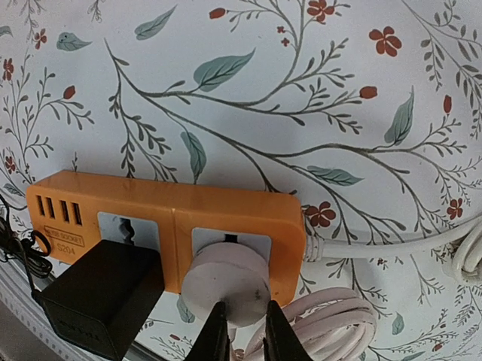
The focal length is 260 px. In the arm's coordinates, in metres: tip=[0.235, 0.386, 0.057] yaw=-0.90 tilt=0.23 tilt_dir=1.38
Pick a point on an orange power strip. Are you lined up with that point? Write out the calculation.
Orange power strip: at (65, 202)
Where the gripper would land: (245, 311)
Error right in the picture ≈ -0.096 m
Error up in the picture ≈ 0.037 m
Picture right, in the arm's axes = (cos(yaw), sin(yaw)) = (cos(-0.90), sin(-0.90)) = (0.622, -0.783)
Picture up, in the arm's axes = (-sin(yaw), cos(yaw)) = (0.783, 0.622)
Move = error right × picture right + error up × picture up = -0.096 × (0.622, -0.783) + 0.037 × (0.783, 0.622) = (-0.031, 0.098) m
Target = tip + move = (0.235, 0.386) + (-0.031, 0.098) = (0.204, 0.484) m
Distance to move = √((-0.031)² + 0.098²) = 0.103 m
Lined up (within 0.02 m)? 0.103 ≥ 0.02, so no
